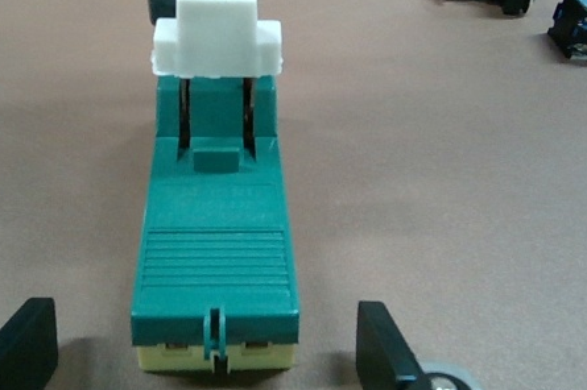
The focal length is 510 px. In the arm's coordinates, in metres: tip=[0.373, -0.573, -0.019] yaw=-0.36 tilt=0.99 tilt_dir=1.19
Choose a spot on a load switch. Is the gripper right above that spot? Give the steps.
Load switch: pixel (216, 250)
Where the gripper would land: (208, 330)
Offset right in the image ≈ 0.003 m
Offset up in the image ≈ 0.000 m
Image right, in the arm's axes = (cos(yaw), sin(yaw)) = (cos(-0.36), sin(-0.36)) = (0.936, -0.352)
Image up, in the arm's axes = (-sin(yaw), cos(yaw)) = (0.352, 0.936)
Move = offset right × image right + offset up × image up = 0.003 × (0.936, -0.352) + 0.000 × (0.352, 0.936) = (0.003, -0.001) m
Goal = tip + move = (0.373, -0.573) + (0.003, -0.001) = (0.376, -0.574) m
Distance to move = √(0.003² + (-0.001)²) = 0.003 m
Lined up (within 0.02 m)? 0.003 < 0.02, so yes
